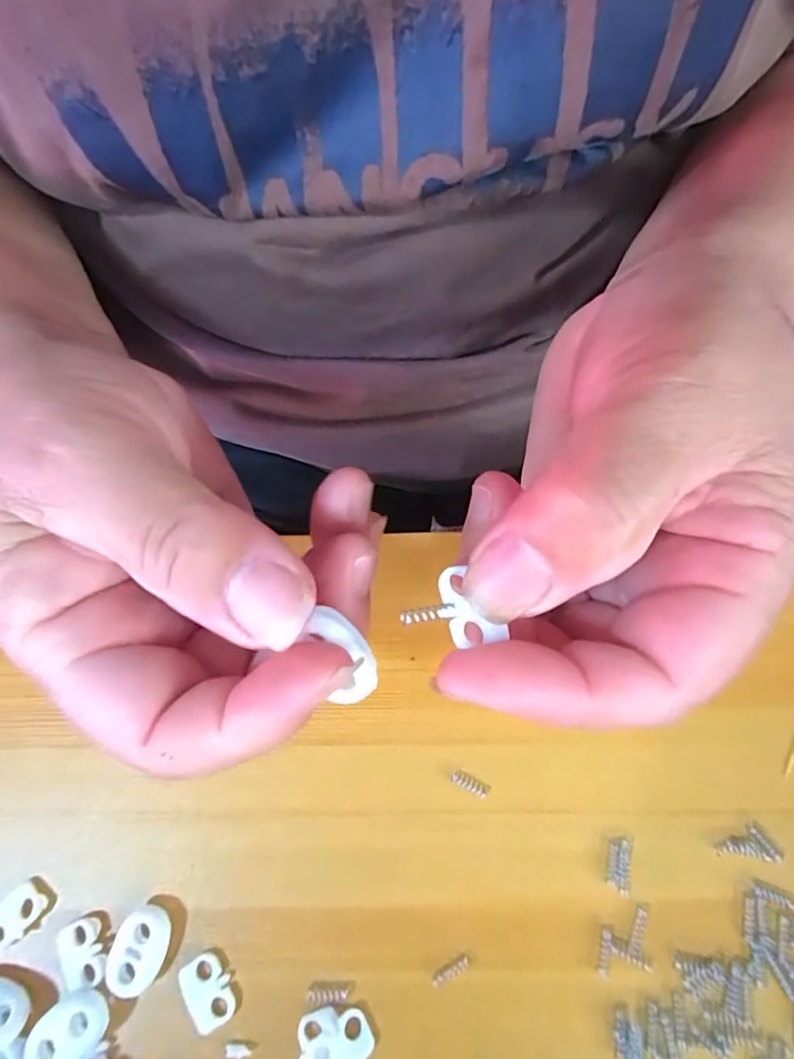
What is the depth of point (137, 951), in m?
0.160
